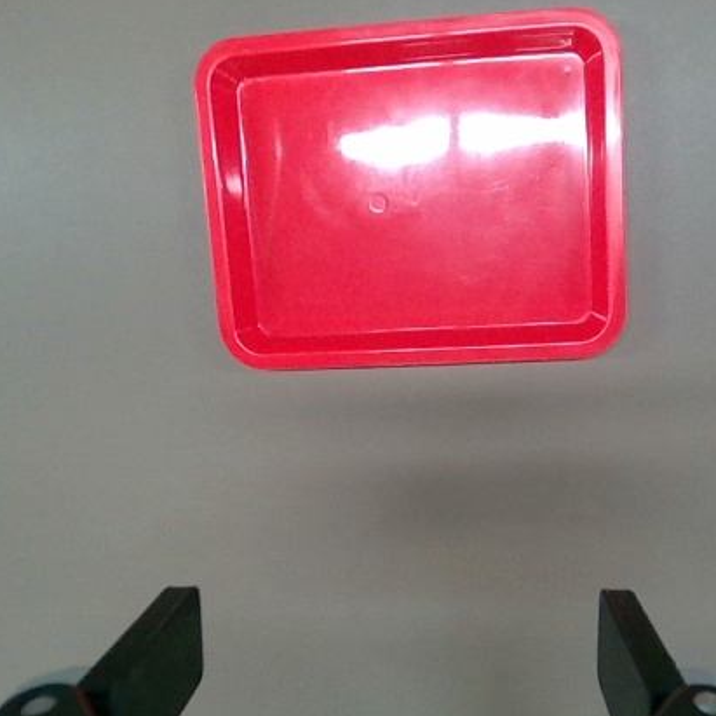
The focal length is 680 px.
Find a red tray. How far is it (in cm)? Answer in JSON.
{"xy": [413, 176], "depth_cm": 55.3}
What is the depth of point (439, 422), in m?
0.585
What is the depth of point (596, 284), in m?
0.546
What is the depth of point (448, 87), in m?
0.539
